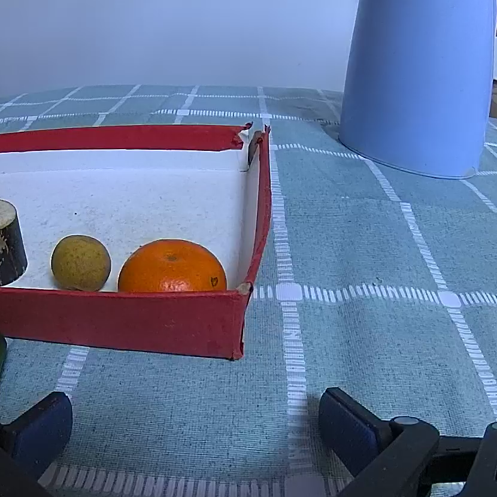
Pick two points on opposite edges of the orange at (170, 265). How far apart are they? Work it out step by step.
Real size ≈ 4.0 cm
Edge pixels: (123, 265), (221, 265)
Size in pixels = 221 - 123 = 98 px
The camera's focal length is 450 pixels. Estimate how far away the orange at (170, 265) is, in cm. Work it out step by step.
Depth = focal length * real size / size in pixels = 450 * 4.0 / 98 = 18.4 cm
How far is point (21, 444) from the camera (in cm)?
9.3
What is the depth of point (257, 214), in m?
0.241
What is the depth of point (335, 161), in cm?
35.8
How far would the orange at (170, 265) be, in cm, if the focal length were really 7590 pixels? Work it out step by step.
Depth = focal length * real size / size in pixels = 7590 * 4.0 / 98 = 309.8 cm
